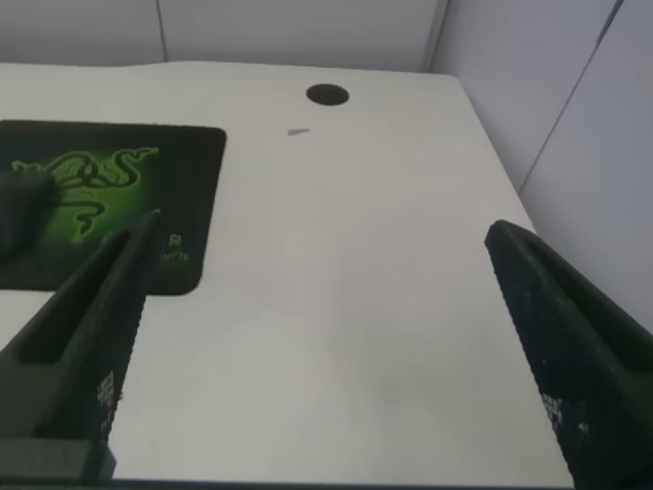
How far off is the surface at column 416, row 64 from the surface at column 191, row 214? Answer: approximately 48.0 cm
Roughly how far is the surface at column 489, row 202 from the surface at column 351, row 240 in the actual scene? Answer: approximately 16.3 cm
How far away from the viewer does the surface at column 489, row 202 sit? Answer: approximately 47.8 cm
